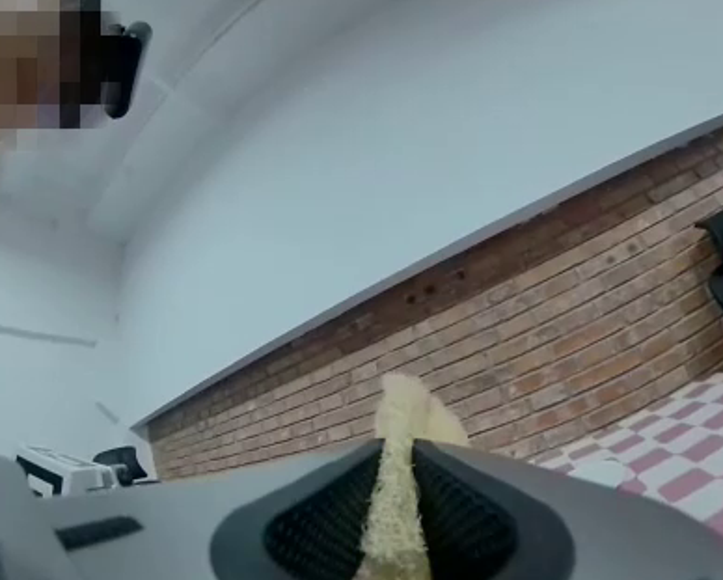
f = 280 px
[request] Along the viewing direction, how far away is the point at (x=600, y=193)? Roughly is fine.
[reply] approx. 28in
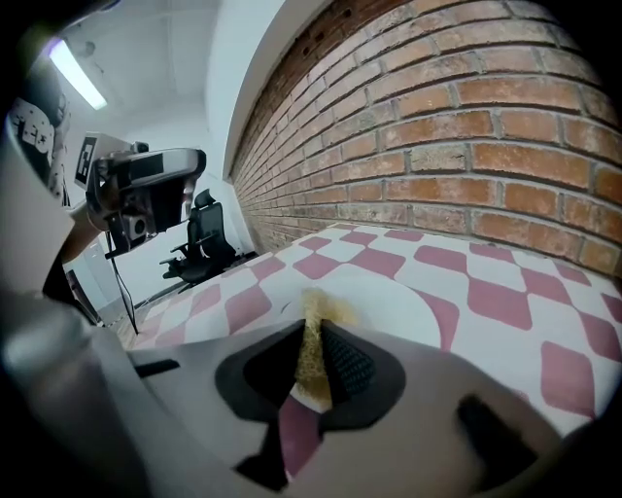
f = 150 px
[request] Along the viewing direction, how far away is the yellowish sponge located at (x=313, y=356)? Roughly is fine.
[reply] approx. 4in
